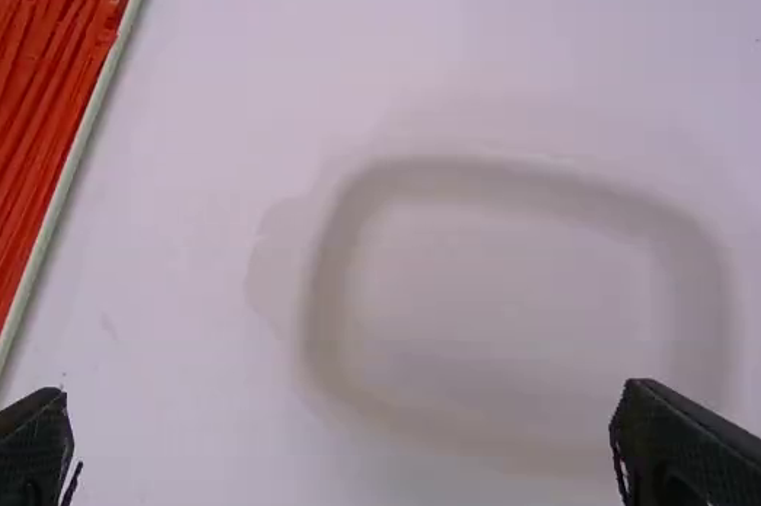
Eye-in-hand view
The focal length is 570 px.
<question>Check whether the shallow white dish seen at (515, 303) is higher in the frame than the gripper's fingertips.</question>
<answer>Yes.</answer>
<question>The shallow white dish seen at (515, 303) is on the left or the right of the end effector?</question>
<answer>Right.</answer>
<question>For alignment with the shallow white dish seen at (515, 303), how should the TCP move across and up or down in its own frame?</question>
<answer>Right: 8.5 centimetres / down: 9.4 centimetres.</answer>
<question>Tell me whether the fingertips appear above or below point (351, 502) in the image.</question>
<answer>Above.</answer>
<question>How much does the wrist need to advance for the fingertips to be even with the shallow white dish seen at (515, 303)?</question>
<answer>16.4 centimetres.</answer>
